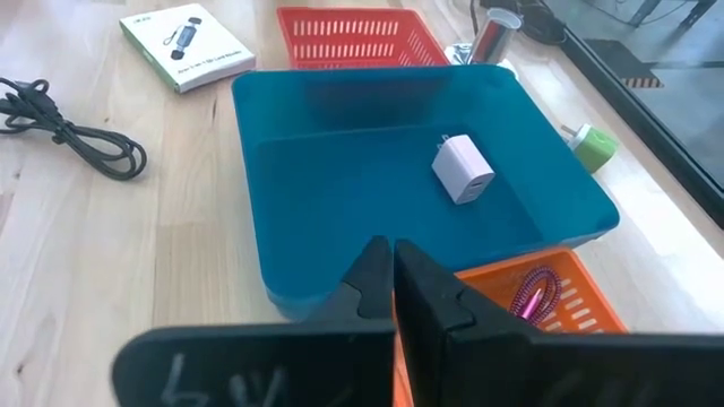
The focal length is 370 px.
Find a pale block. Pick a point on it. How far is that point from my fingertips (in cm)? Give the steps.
Where the fingertips would meet: at (396, 265), depth: about 10.9 cm
Pale block: at (464, 170), depth: about 30.0 cm
Ahead = object depth - fingertip depth = 30.0 - 10.9 = 19.1 cm
Right of the fingertips: about 7.4 cm
Down from the fingertips: about -4.5 cm
Distance = sqrt(ahead^2 + right^2 + down^2) = sqrt(19.1^2 + 7.4^2 + (-4.5)^2) = 21.0 cm
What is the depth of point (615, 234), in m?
0.34
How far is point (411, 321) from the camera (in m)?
0.08
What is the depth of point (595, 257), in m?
0.32
